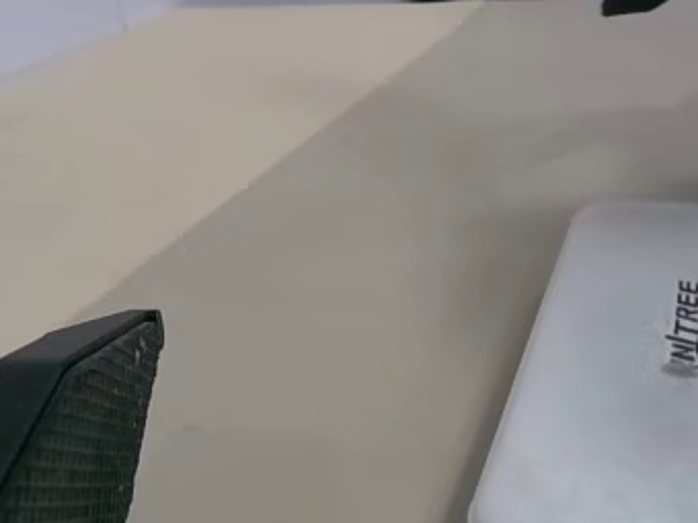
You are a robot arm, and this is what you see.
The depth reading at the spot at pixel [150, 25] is 34 inches.
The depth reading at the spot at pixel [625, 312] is 9 inches.
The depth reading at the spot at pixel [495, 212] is 15 inches.
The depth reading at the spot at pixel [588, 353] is 9 inches.
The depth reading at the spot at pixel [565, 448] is 7 inches.
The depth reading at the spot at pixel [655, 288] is 10 inches.
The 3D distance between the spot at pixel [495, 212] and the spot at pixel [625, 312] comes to 5 inches.
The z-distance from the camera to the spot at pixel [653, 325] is 9 inches.
